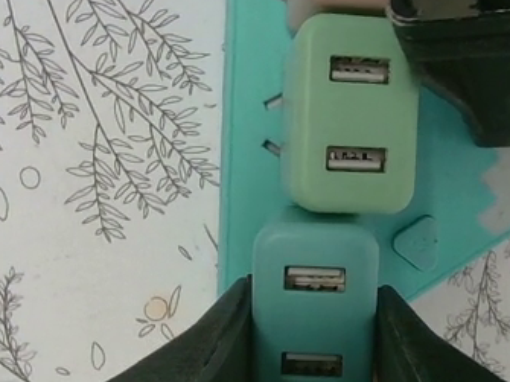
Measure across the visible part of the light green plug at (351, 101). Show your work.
Real size ≈ 4.0 cm
Edges: (346, 212), (355, 16)
Apparent size = √((355 − 346)² + (212 − 16)²) = 196 px
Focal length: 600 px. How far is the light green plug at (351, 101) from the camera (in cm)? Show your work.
Distance = focal length × real size / apparent size = 600 × 4.0 / 196 = 12.2 cm
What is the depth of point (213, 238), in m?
0.196
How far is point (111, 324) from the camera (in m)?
0.191
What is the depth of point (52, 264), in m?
0.183
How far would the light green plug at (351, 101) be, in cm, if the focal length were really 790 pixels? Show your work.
Distance = focal length × real size / apparent size = 790 × 4.0 / 196 = 16.1 cm
